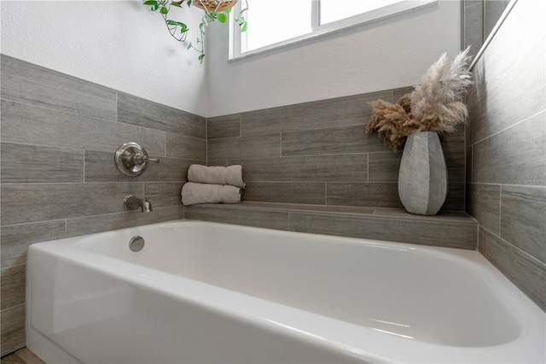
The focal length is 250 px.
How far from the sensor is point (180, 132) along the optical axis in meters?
1.67

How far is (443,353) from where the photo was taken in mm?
367

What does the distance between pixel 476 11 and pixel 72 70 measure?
5.97ft

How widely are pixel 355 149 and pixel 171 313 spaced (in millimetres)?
1188

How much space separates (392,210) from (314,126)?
2.11 ft

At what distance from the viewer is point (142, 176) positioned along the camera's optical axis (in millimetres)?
1401

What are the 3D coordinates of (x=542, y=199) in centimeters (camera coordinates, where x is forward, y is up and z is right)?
(51, -3, 54)

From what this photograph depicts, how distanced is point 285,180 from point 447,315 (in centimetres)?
102

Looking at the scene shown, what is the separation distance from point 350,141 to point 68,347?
4.77 ft

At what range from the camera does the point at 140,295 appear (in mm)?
595

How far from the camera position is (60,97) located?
41.8 inches

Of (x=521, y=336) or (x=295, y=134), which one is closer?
(x=521, y=336)

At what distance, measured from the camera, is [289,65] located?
160 cm

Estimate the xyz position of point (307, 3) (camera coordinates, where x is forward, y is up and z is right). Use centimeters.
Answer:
(162, 114, 22)

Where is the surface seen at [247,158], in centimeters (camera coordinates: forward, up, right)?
(174, 16, -17)

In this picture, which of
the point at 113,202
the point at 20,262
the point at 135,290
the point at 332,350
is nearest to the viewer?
the point at 332,350

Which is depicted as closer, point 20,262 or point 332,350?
point 332,350

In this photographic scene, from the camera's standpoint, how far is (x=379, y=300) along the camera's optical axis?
101 centimetres

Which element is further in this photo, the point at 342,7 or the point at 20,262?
the point at 342,7

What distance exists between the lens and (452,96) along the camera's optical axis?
1029 millimetres

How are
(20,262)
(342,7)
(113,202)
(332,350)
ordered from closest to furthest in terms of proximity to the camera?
(332,350)
(20,262)
(113,202)
(342,7)

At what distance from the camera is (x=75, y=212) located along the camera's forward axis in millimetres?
1116

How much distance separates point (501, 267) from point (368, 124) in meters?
0.81
